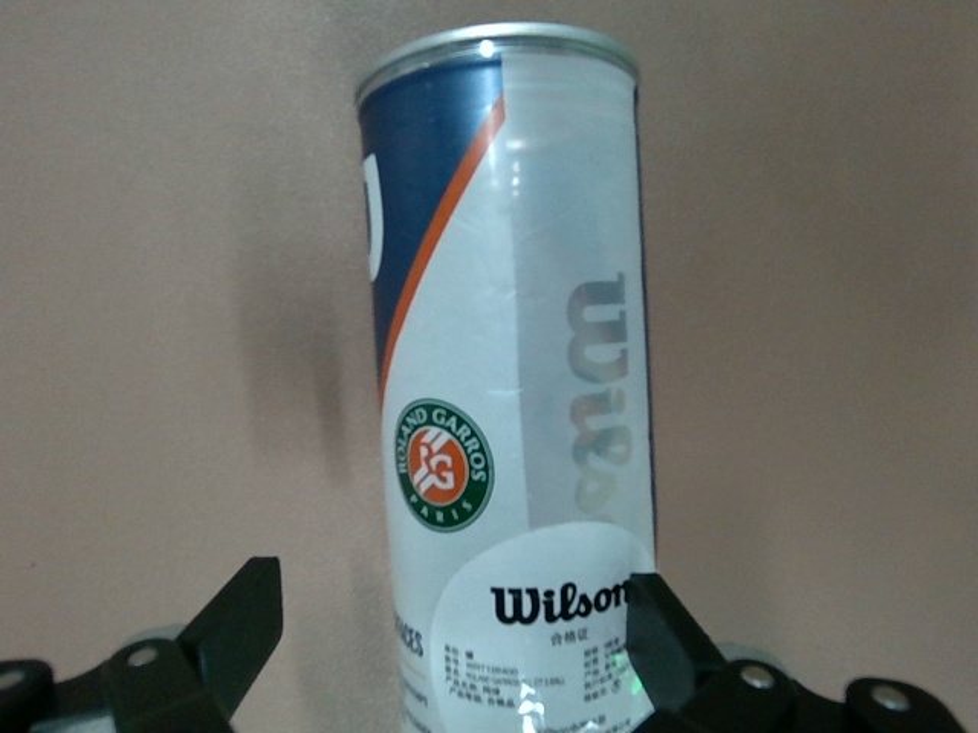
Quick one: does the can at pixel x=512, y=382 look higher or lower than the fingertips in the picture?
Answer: higher
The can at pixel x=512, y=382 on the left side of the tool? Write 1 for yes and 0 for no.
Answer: 0
